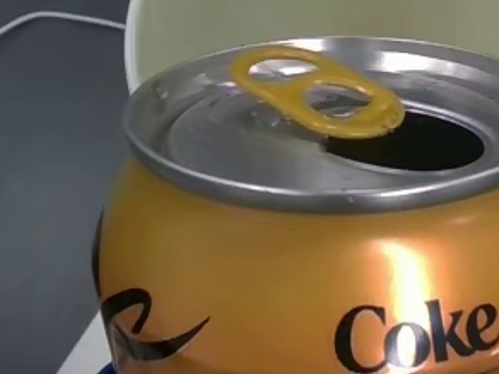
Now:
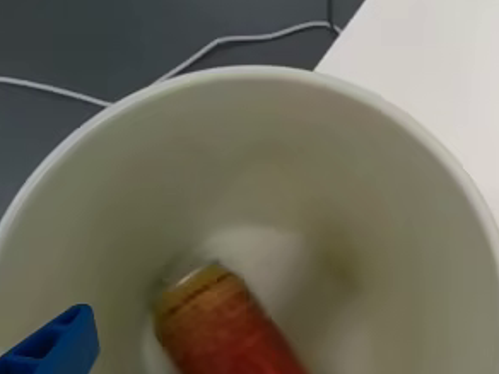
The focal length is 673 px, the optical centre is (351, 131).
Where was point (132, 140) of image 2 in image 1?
out of view
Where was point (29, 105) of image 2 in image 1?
[75, 36]
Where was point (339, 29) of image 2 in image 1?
out of view
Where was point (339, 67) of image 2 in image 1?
out of view
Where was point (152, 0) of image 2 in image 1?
out of view
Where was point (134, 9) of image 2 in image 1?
out of view
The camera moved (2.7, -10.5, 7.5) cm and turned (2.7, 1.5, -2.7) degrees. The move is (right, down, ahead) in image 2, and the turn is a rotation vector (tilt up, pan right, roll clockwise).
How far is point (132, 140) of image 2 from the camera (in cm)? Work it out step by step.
Same point in image 1: out of view, so can't triangulate
Depth ≈ 29.3 cm
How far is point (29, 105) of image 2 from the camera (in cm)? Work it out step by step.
Same point in image 1: (75, 36)
Lens distortion: small
With the camera's turn undone = (75, 36) rotated by (-2.7, -1.5, 2.7) degrees = (60, 54)
Parallax in y = 54 − 105 = -51 px
Pixels from centre = 54 − 131 = -77 px
Depth = (focal length × move down − pixels from centre × move ahead) ÷ parallax = (673 × (-10.5) − (-77) × 7.5) ÷ (-51) = (-7066.5 − (-577.5)) ÷ (-51) = -6489 ÷ (-51) = 127.2 cm
